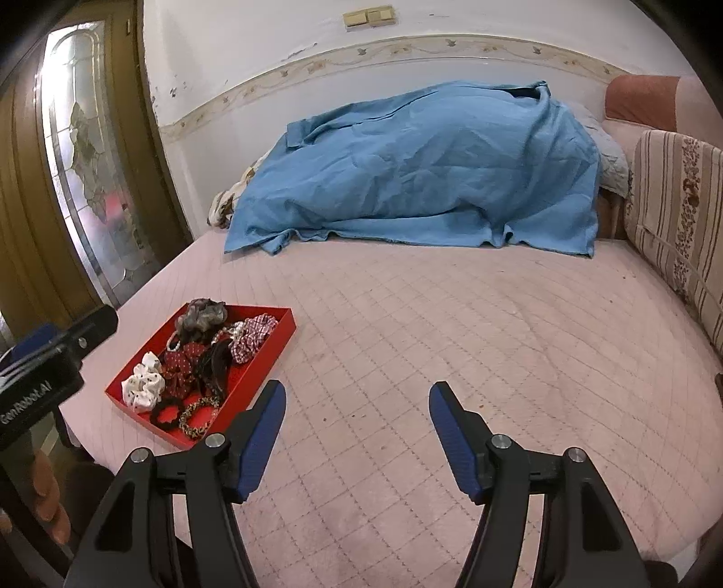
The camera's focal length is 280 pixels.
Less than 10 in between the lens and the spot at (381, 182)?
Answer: No
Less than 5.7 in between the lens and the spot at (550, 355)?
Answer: No
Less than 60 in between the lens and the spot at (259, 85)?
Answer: Yes
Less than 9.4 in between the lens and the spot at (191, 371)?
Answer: No
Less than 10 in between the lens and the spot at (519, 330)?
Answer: No
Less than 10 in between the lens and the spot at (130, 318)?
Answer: No
